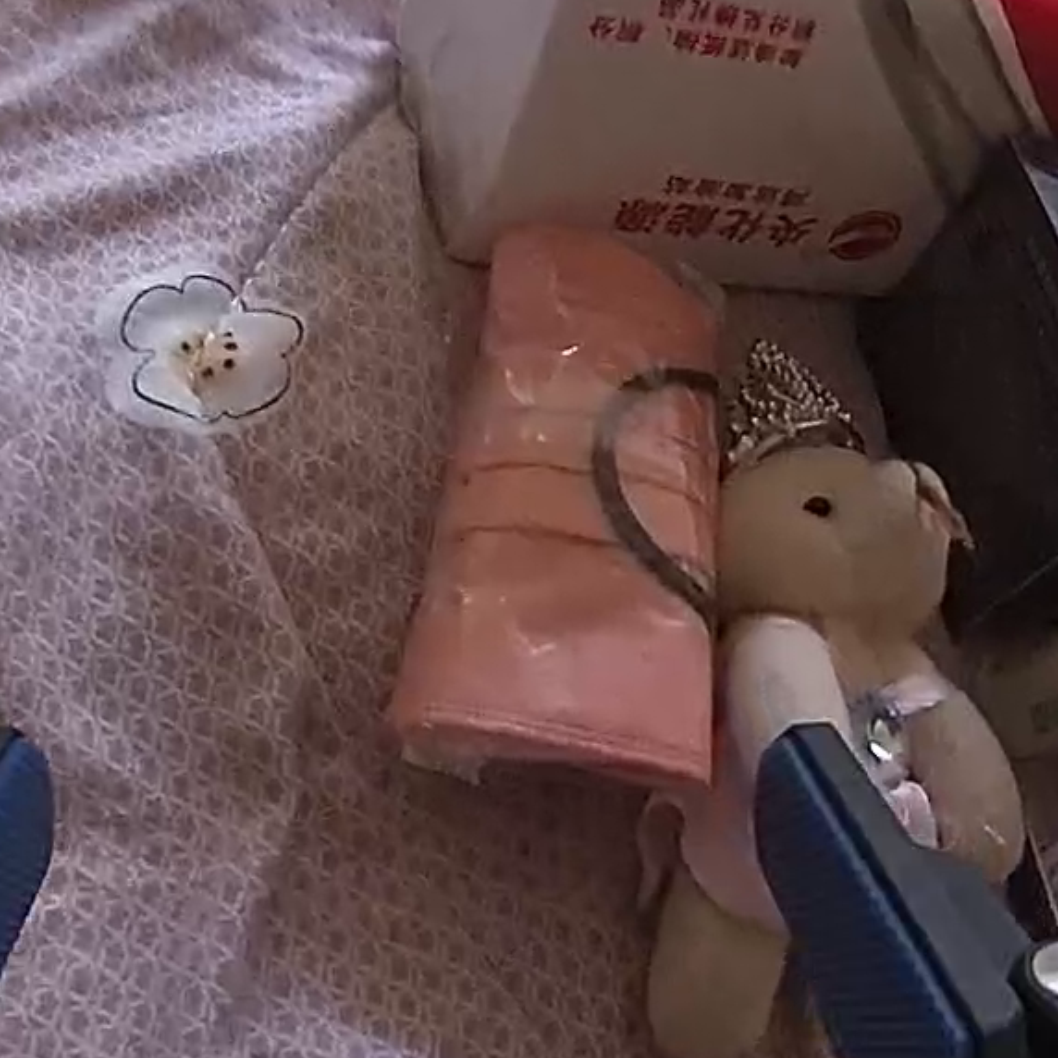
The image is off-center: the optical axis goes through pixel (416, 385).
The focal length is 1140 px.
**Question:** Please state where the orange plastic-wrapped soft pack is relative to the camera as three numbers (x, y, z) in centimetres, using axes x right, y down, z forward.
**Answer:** (2.1, 2.5, 15.5)

